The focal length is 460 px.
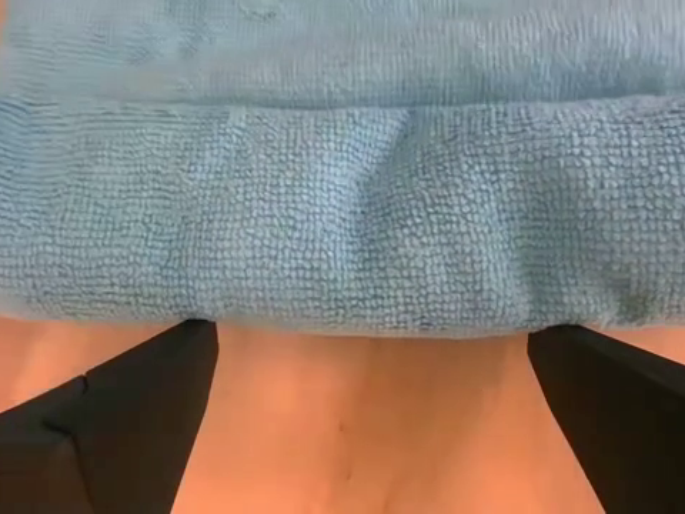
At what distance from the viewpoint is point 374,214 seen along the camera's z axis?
9.6 cm

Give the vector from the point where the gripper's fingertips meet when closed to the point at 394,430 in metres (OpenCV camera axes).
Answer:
(0.002, 0.025, 0.009)

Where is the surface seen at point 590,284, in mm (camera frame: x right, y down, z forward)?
(49, 5, 90)

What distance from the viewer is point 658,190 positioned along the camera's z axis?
0.086m

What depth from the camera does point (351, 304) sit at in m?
0.095

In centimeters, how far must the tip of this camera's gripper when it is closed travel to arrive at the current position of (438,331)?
1.6

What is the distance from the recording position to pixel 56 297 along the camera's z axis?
0.097 metres

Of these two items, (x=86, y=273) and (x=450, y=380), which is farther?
(x=450, y=380)

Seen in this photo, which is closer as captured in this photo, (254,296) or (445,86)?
(254,296)

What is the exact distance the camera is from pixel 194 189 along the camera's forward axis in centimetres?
9.9

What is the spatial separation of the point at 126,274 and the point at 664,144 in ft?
0.359

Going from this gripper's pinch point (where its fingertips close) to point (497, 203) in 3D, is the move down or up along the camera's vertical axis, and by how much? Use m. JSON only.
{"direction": "up", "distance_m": 0.030}

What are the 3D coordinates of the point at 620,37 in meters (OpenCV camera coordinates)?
(0.067, -0.053, 0.111)

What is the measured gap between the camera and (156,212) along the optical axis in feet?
0.321

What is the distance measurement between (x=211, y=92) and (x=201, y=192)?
0.041m

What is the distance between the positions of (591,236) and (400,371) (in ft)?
0.187

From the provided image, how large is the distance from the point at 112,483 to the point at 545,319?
0.083 m

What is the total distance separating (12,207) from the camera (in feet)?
0.321

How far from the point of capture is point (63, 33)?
13.5 centimetres

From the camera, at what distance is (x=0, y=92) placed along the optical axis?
133 millimetres

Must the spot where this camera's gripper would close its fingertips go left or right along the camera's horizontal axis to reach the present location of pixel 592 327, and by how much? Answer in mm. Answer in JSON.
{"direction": "right", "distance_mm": 42}

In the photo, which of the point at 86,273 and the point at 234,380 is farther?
the point at 234,380

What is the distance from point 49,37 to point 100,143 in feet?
0.198

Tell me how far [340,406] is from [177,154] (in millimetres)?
73

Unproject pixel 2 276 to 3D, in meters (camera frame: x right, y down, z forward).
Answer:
(-0.071, 0.004, 0.096)
